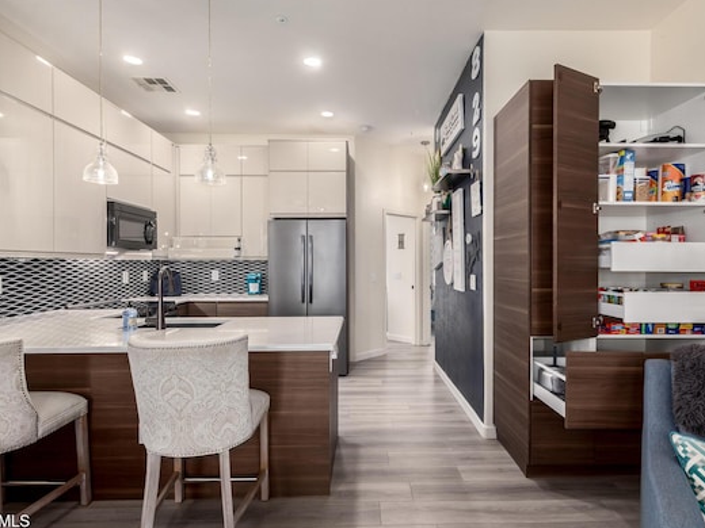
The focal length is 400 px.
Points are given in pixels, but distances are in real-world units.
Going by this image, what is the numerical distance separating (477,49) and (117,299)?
13.4 feet

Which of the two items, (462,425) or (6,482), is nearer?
(6,482)

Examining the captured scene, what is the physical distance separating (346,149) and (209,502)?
12.0ft

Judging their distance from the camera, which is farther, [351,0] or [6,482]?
[351,0]

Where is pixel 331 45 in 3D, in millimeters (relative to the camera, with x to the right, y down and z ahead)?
(-155, -1656, 2983)

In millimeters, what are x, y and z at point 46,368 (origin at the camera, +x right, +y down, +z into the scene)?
(-1607, 553, 2165)

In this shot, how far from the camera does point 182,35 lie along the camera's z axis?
113 inches

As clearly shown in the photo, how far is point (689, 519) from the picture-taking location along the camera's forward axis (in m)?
1.15

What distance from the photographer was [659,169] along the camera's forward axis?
87.4 inches

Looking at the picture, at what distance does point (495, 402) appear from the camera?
286cm

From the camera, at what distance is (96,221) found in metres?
3.15

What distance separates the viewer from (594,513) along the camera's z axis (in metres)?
2.03

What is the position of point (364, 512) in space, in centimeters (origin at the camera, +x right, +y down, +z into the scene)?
(6, 129, 208)

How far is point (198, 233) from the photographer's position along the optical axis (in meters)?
4.71

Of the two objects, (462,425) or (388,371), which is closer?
(462,425)

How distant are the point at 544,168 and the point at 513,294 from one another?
79cm

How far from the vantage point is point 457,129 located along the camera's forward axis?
3.49m

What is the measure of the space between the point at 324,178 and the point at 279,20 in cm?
198

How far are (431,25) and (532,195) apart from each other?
145cm

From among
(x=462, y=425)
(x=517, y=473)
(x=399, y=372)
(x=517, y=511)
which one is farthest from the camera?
(x=399, y=372)

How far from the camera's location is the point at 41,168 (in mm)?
2626

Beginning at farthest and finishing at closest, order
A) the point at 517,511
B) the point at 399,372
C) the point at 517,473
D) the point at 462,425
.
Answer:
the point at 399,372 → the point at 462,425 → the point at 517,473 → the point at 517,511

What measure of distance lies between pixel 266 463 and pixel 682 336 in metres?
2.40
